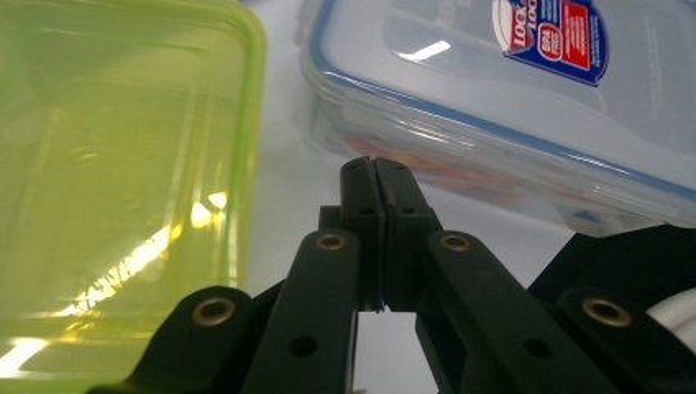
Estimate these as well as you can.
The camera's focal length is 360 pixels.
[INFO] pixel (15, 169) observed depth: 0.15 m.
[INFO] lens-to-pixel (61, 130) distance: 0.16 m.
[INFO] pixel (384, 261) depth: 0.09 m.
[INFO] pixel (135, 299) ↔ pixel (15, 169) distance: 0.08 m.
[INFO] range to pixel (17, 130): 0.16 m.
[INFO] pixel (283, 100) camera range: 0.19 m.
